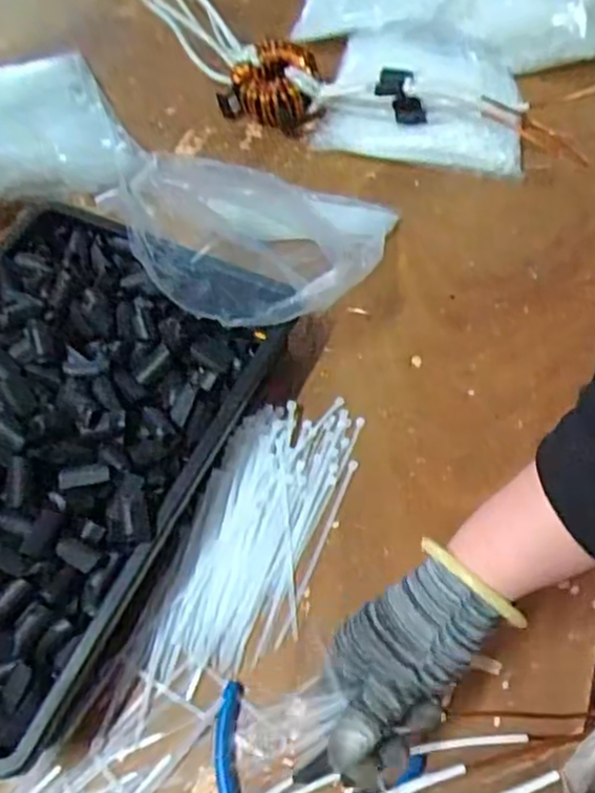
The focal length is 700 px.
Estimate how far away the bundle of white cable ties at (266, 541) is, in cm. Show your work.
Edge pixels: (295, 402), (195, 674)
Real size ≈ 21.0 cm
Size in the image = sqrt((295 - 195)^2 + (674 - 402)^2) = 290 px
Distance from the camera = focal length * real size / size in the image = 700 * 21.0 / 290 = 50.7 cm
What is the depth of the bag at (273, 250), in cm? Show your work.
Edge pixels: (118, 191), (378, 265)
Real size ≈ 22.5 cm
Size in the image = sqrt((378 - 118)^2 + (265 - 191)^2) = 270 px
Distance from the camera = focal length * real size / size in the image = 700 * 22.5 / 270 = 58.3 cm
